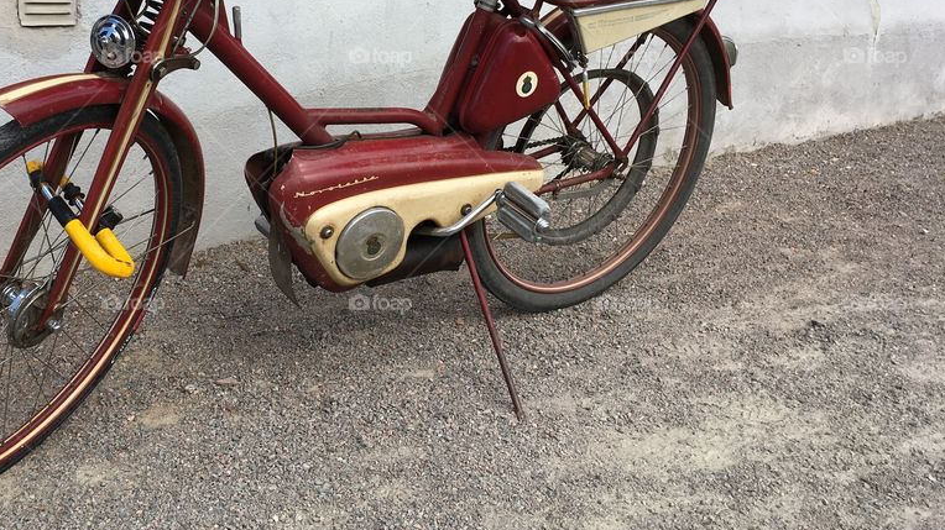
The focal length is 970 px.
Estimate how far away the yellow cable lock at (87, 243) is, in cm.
209.6
